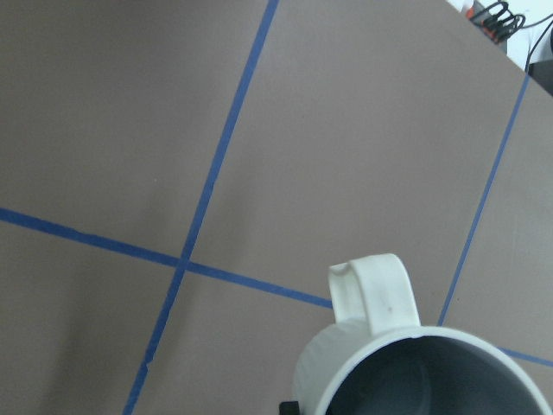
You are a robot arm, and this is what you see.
Does the surface at <297, 231> sit beyond the 0.3 meters mark from the camera? Answer yes or no.
yes
Could you check which is nearer to the camera, the surface at <68, 352> or the surface at <329, 376>?
The closer one is the surface at <329, 376>.
Range to the surface at <132, 305>?
About 0.389 meters from the camera.
Is the surface at <407, 299> in front of the surface at <498, 161>, as seen from the camera? Answer yes or no.
yes
the surface at <436, 83> further than 0.8 meters from cam
Answer yes or no.
no
Now find how far the surface at <498, 161> is from the surface at <68, 352>.
Somewhere around 0.617 meters.
